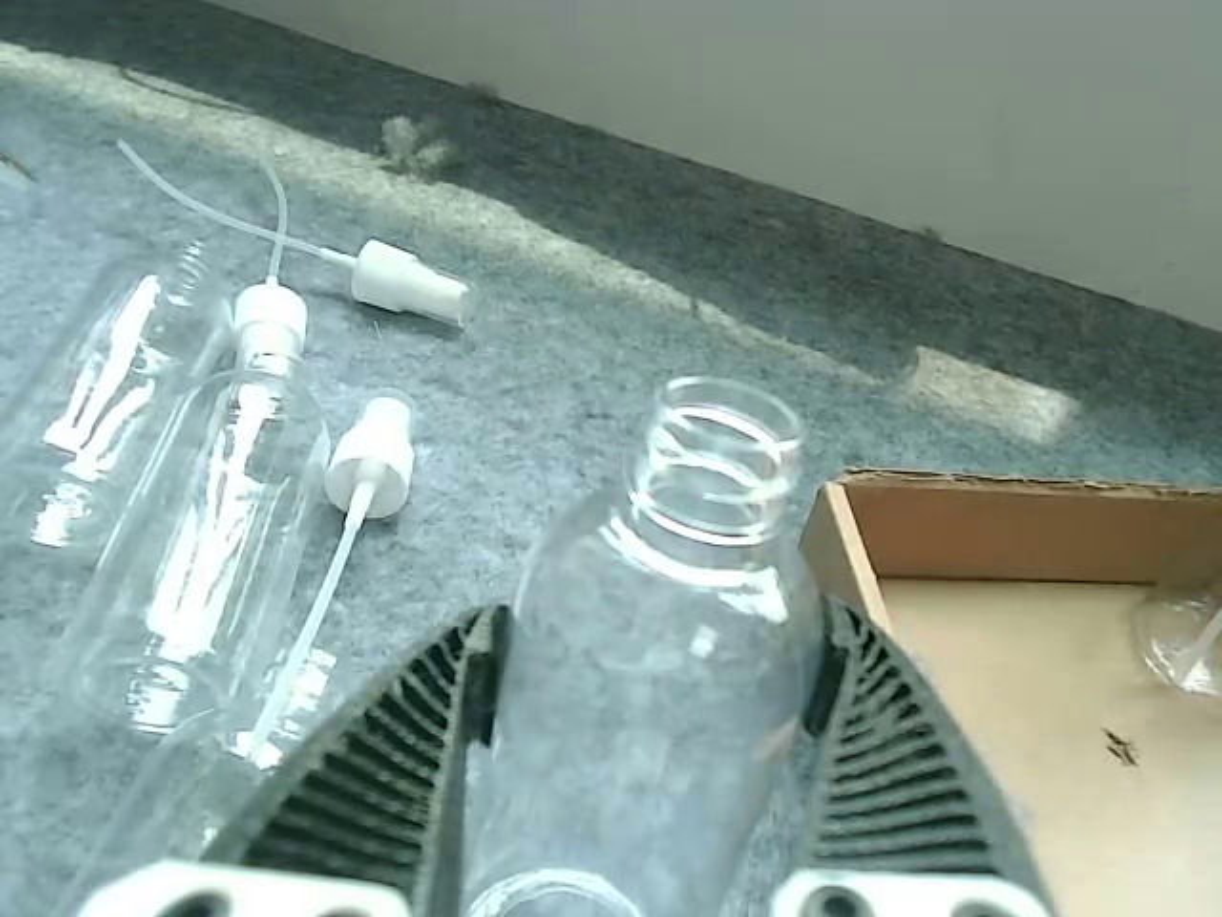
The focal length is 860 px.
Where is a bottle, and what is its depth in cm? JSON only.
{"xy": [659, 669], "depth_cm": 11.5}
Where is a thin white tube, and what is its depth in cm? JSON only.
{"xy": [184, 199], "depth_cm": 34.5}
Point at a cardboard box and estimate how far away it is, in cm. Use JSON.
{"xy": [1007, 583], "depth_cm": 27.0}
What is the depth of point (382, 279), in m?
0.308
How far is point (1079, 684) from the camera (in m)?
0.247
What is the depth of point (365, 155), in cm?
39.8
